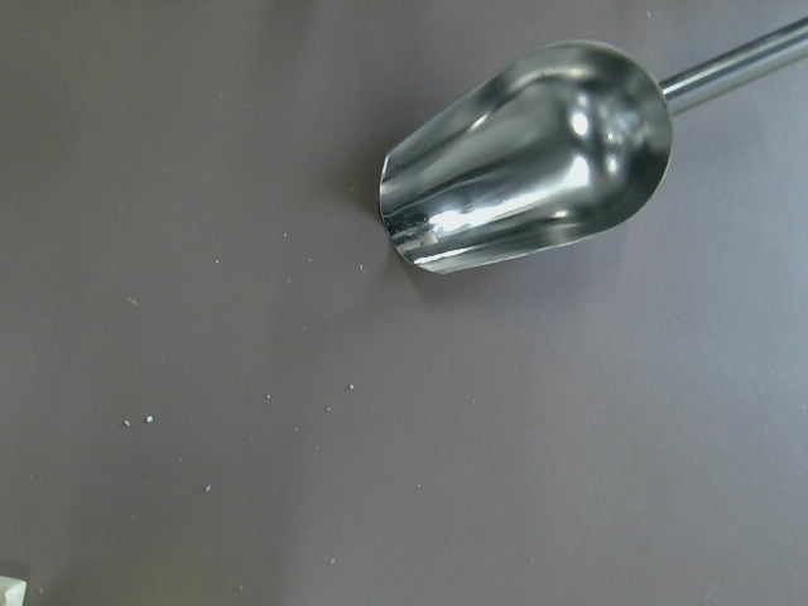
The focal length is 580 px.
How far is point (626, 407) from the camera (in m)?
0.320
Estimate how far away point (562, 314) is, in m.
0.323
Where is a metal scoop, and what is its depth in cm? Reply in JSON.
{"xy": [553, 150], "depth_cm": 30.4}
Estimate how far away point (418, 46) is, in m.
0.331
